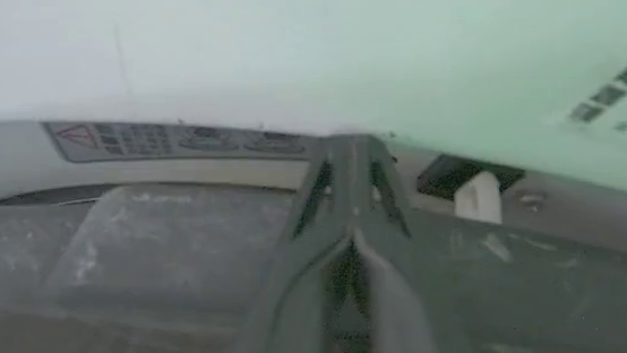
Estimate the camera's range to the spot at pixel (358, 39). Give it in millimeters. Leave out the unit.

77

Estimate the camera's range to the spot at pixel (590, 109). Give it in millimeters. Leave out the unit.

85

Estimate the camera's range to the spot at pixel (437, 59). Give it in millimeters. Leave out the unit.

80

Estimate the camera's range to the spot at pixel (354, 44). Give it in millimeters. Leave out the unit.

78

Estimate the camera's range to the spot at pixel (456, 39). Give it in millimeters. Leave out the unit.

75

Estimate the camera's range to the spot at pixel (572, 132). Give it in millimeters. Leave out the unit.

91

